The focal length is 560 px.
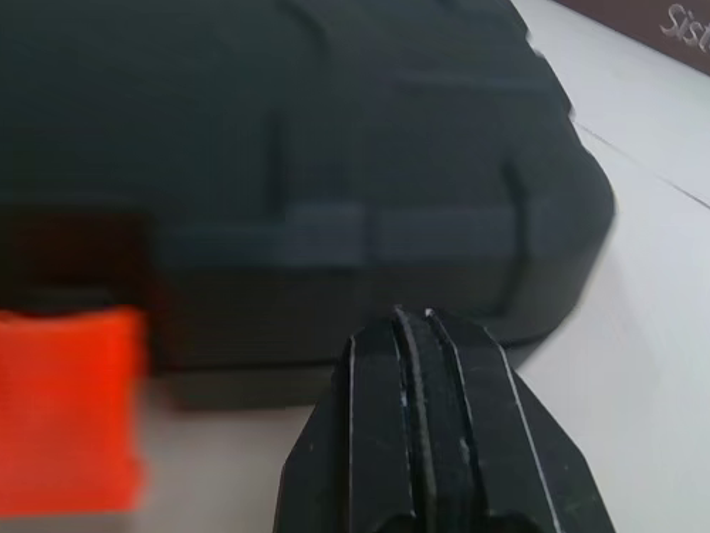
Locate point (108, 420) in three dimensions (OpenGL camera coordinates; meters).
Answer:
(-0.041, -0.026, -0.094)

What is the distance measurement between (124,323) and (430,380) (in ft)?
0.18

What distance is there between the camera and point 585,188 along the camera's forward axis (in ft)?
0.40

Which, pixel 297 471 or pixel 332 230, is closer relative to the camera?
pixel 297 471

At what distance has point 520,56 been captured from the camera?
15.7cm

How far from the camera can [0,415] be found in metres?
0.09

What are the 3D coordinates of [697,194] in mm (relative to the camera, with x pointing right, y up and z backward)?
(151, 32, -239)

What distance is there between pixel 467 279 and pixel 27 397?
0.261 ft

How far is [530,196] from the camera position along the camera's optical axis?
0.380ft

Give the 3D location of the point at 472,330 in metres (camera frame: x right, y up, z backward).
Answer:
(0.016, -0.009, -0.076)

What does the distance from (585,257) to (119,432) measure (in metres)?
0.10

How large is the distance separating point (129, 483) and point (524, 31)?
160 mm

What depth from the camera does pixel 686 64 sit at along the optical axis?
1.048 feet

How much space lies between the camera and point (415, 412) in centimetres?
6.2

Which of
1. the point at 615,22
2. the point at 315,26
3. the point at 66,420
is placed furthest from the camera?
the point at 615,22

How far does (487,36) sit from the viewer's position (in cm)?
16.3

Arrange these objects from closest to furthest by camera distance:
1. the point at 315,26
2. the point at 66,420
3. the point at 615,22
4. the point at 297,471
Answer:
the point at 297,471
the point at 66,420
the point at 315,26
the point at 615,22

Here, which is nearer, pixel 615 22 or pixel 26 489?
pixel 26 489

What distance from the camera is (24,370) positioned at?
0.295 feet

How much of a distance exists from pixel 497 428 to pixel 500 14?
6.00 inches

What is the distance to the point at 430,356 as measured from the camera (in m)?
0.07

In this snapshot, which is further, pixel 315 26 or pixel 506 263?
pixel 315 26
